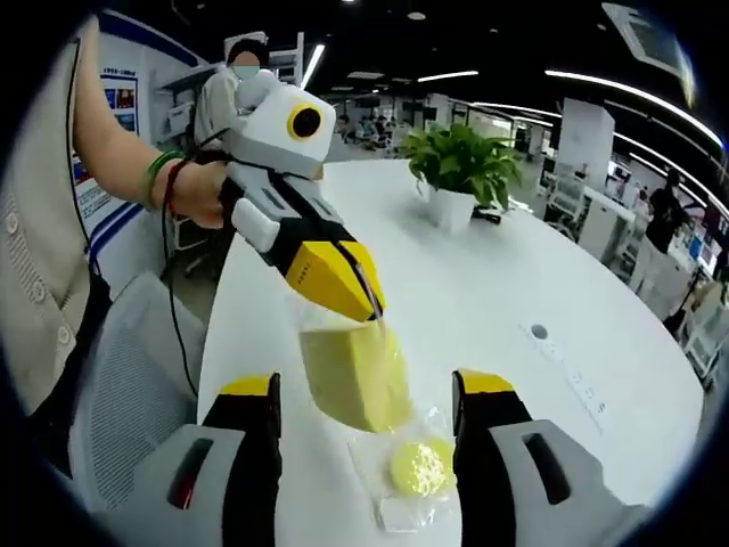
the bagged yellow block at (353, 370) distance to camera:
12.5cm
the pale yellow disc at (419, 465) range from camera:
18.6cm
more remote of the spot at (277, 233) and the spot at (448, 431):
the spot at (448, 431)
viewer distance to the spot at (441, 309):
43.5cm
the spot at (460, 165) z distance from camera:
56.2cm
